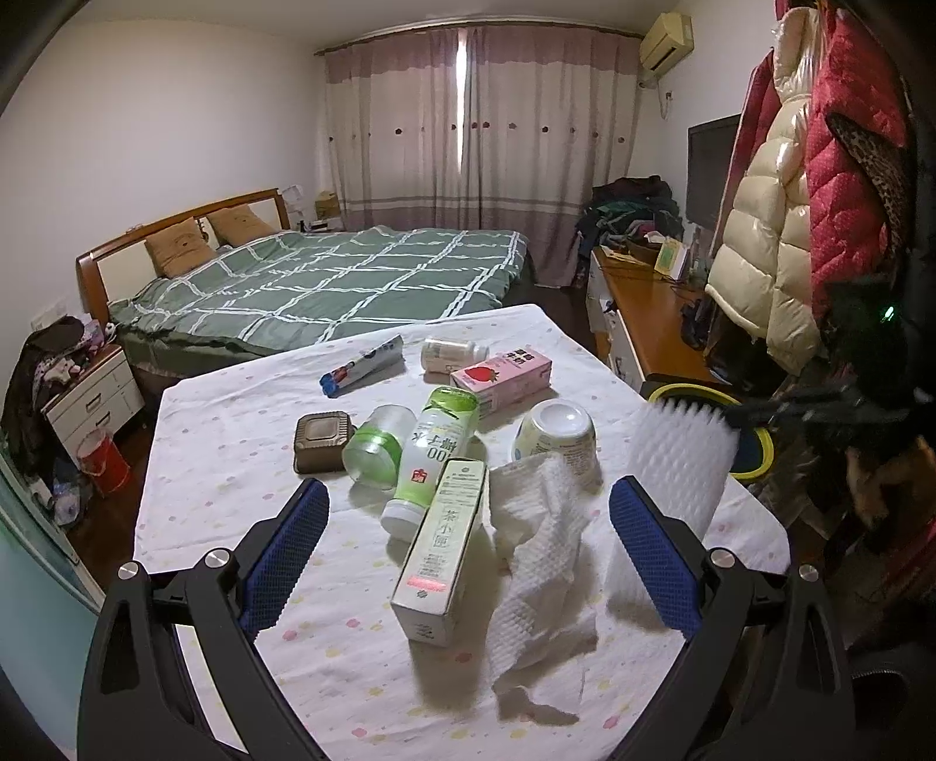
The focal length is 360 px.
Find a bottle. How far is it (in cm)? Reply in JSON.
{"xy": [446, 424], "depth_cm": 31.1}
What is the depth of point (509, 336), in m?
0.547
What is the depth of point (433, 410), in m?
0.324
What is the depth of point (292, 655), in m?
0.176
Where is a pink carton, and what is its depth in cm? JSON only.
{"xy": [518, 373], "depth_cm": 40.8}
